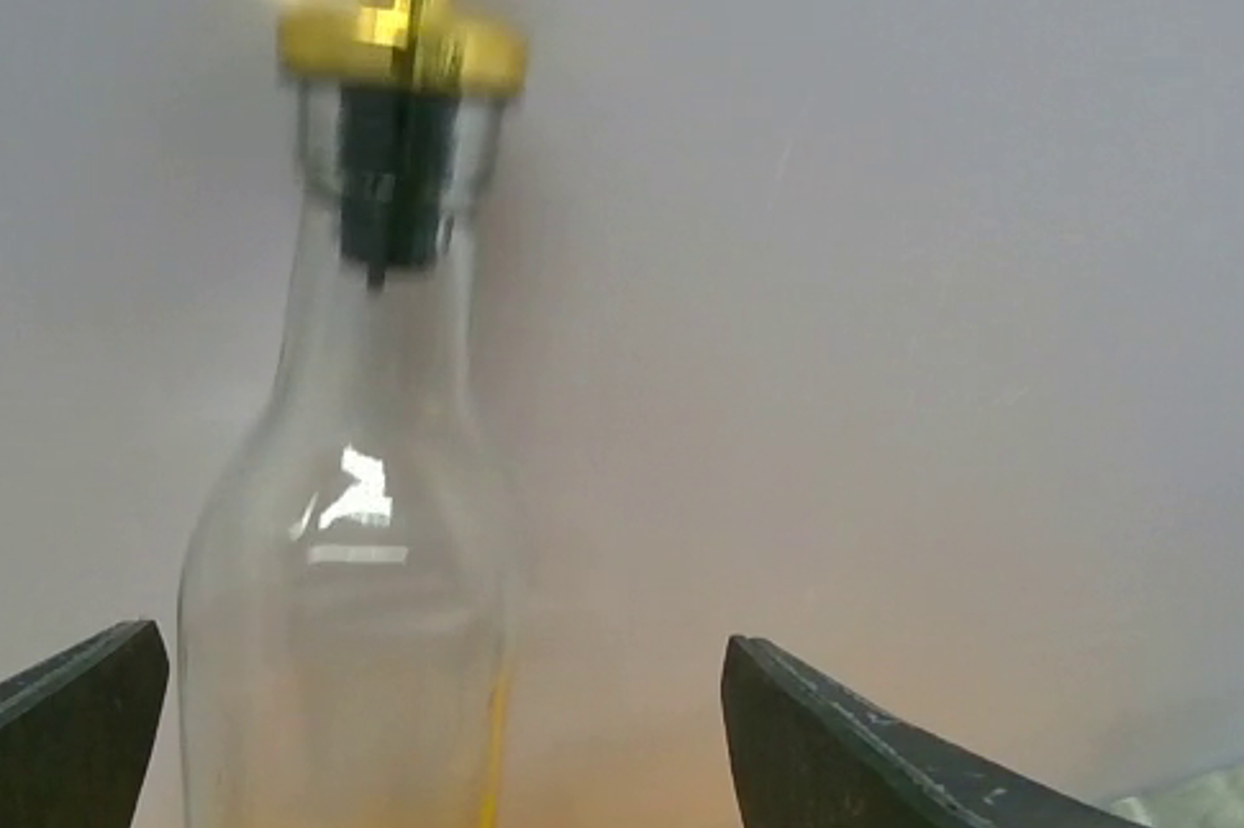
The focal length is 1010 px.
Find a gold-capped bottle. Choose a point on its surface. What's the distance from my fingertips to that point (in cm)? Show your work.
Where the fingertips would meet: at (441, 654), depth ≈ 14.9 cm
Gold-capped bottle: at (344, 606), depth ≈ 21.6 cm
Ahead = object depth - fingertip depth = 21.6 - 14.9 = 6.7 cm
Right of the fingertips ≈ -2.3 cm
Down from the fingertips ≈ -0.2 cm
Total distance = √(ahead² + right² + down²) = √(6.7² + (-2.3)² + (-0.2)²) = 7.1 cm
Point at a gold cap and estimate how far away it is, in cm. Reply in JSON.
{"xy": [401, 39], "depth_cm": 12.0}
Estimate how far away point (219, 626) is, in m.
0.209
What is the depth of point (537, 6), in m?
0.146
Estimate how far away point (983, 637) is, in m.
0.292
